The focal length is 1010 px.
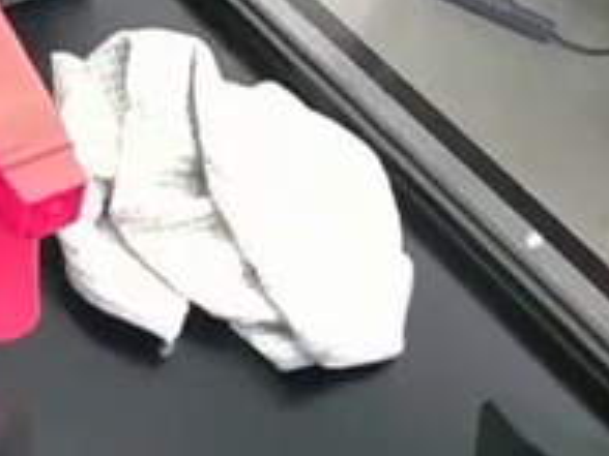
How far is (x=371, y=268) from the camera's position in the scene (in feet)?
1.713

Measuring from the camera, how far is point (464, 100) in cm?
219.2

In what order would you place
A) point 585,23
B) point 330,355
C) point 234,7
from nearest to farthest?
point 330,355 < point 234,7 < point 585,23

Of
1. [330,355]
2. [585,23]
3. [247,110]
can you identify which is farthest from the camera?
[585,23]

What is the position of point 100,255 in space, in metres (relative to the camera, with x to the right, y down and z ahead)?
(-0.099, 0.013, 0.478)

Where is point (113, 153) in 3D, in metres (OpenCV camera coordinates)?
(-0.097, -0.038, 0.501)

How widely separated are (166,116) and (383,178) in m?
0.135

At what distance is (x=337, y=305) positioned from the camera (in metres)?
0.501

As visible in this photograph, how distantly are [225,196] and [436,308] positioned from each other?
0.144 metres

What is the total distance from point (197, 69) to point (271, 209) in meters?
0.085

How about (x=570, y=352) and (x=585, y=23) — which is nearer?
(x=570, y=352)

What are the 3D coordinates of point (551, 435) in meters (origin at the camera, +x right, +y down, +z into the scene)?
(0.023, 0.020, 0.097)

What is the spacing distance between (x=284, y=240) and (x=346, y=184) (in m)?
0.066

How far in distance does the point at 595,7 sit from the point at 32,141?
8.572 feet

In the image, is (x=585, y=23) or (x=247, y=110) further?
(x=585, y=23)

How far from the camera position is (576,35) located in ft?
8.231

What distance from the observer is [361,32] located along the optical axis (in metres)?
2.218

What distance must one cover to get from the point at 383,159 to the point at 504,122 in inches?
64.16

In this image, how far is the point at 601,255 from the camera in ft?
6.658

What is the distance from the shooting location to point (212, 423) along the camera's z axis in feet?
1.541

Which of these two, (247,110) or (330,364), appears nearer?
(330,364)

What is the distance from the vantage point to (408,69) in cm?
219.7

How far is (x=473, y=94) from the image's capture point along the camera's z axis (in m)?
2.222
